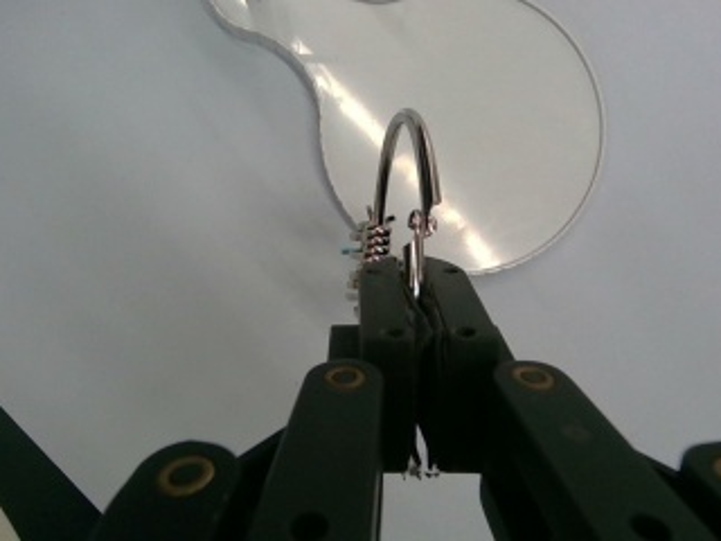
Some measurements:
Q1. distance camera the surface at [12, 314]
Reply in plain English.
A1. The camera is separated from the surface at [12, 314] by 28.8 centimetres.

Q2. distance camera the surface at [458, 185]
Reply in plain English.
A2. The camera is separated from the surface at [458, 185] by 29.2 centimetres.

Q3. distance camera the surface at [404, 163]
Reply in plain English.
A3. The camera is separated from the surface at [404, 163] by 28.9 centimetres.

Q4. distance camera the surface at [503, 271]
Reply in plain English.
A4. The camera is separated from the surface at [503, 271] by 30.2 centimetres.

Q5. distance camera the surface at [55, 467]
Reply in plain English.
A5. The camera is separated from the surface at [55, 467] by 29.7 centimetres.

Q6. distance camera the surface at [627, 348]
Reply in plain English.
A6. The camera is separated from the surface at [627, 348] by 30.9 centimetres.

